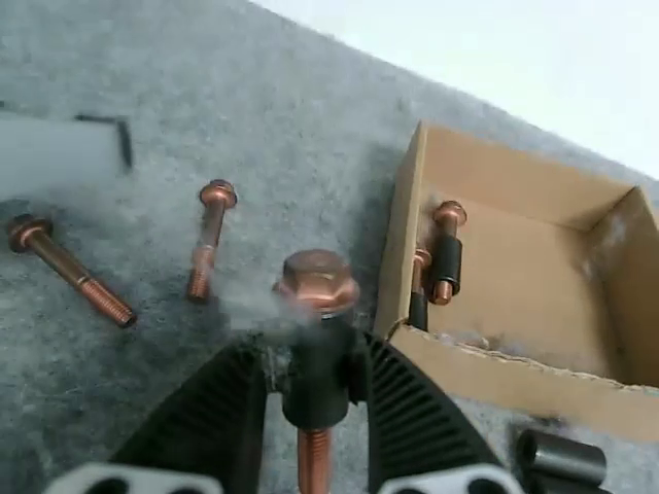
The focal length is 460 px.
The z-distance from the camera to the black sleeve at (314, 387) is 11 cm.
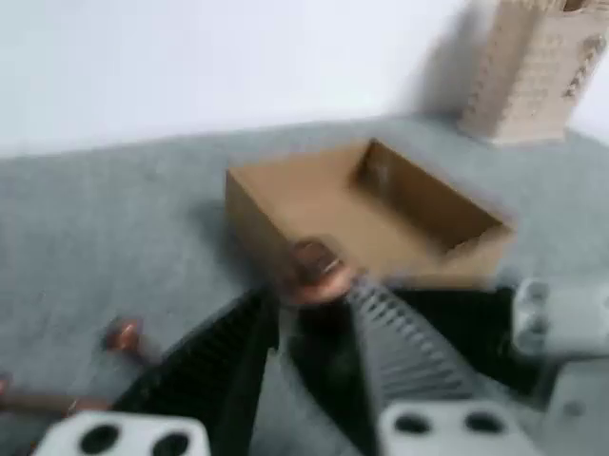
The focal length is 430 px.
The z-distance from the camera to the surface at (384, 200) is 41 cm.
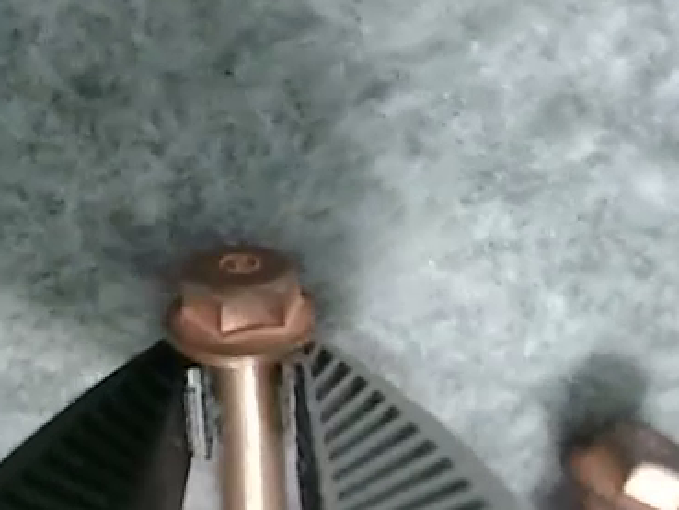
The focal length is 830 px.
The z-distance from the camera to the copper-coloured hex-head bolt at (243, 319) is 10 cm.
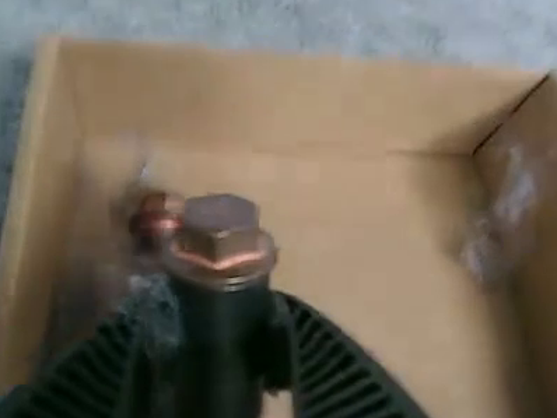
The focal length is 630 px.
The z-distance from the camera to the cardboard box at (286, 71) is 21 cm.
